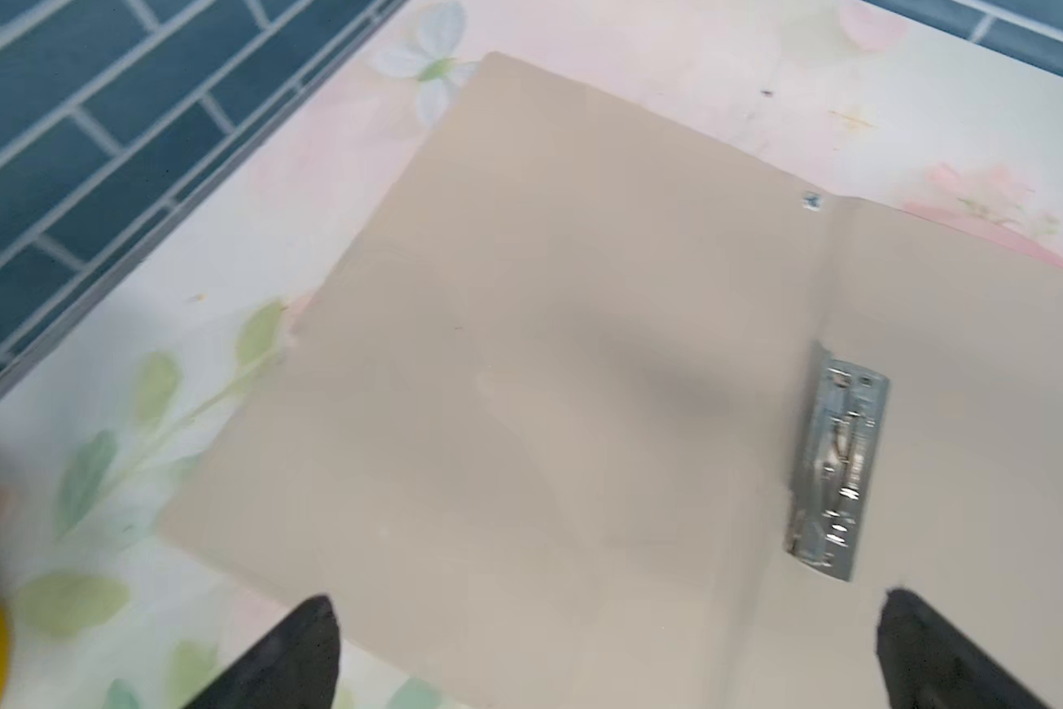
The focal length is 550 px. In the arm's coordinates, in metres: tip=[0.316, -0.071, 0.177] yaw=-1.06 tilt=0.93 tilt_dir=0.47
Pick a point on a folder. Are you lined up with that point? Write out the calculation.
Folder: at (605, 360)
Spot straight below the gripper: (578, 597)
Gap right in the picture: about 0.014 m
Gap up in the picture: about 0.106 m
Picture right, in the arm's axes = (cos(yaw), sin(yaw)) = (cos(-1.06), sin(-1.06)) = (0.489, -0.872)
Picture up, in the arm's axes = (-sin(yaw), cos(yaw)) = (0.872, 0.489)
Move = gap right * picture right + gap up * picture up = 0.014 * (0.489, -0.872) + 0.106 * (0.872, 0.489) = (0.099, 0.040) m
New position = tip + move = (0.316, -0.071) + (0.099, 0.040) = (0.415, -0.031) m
Length of the move = sqrt(0.099^2 + 0.040^2) = 0.107 m
Lined up (within 0.02 m)? 0.107 >= 0.02, so no
